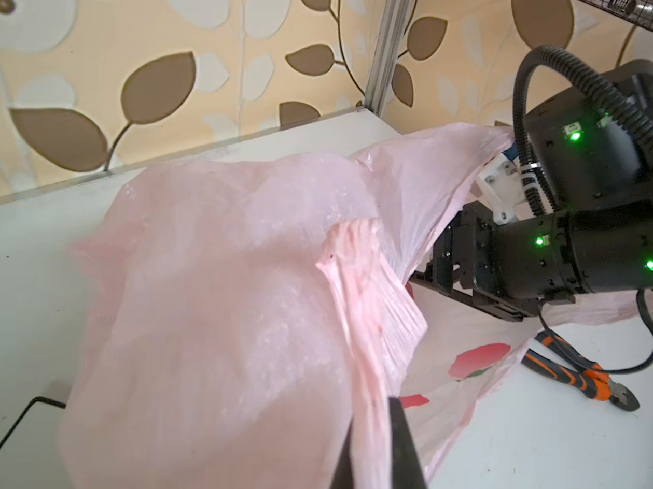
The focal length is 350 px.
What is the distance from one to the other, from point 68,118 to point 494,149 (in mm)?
480

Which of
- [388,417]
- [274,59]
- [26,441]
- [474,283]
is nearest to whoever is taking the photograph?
[388,417]

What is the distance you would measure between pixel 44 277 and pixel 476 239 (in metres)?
0.407

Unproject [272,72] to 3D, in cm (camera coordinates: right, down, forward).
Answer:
(-8.5, -26.7, 57.6)

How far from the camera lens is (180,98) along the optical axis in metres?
0.516

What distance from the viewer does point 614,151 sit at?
154 mm

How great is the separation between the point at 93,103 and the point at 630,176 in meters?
0.544

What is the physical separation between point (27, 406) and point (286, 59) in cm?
51.0

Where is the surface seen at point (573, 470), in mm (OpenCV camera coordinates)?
(241, 206, 316)

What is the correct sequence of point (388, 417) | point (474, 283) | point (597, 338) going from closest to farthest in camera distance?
1. point (388, 417)
2. point (474, 283)
3. point (597, 338)

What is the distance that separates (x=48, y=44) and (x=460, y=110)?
598 mm

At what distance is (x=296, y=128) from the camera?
2.069 feet

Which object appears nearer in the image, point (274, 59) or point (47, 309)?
point (47, 309)

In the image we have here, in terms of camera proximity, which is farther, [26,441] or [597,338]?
[597,338]

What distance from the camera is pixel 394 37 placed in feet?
2.177

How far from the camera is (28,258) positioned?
15.67 inches

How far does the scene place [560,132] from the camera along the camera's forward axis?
0.547ft

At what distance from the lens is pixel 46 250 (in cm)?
40.7

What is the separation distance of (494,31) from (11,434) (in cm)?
72.7

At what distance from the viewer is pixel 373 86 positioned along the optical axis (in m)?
0.737

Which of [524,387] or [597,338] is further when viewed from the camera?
[597,338]

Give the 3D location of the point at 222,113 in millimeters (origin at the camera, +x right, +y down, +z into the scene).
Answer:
(-158, -196, 569)

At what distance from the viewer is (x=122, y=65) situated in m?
0.449
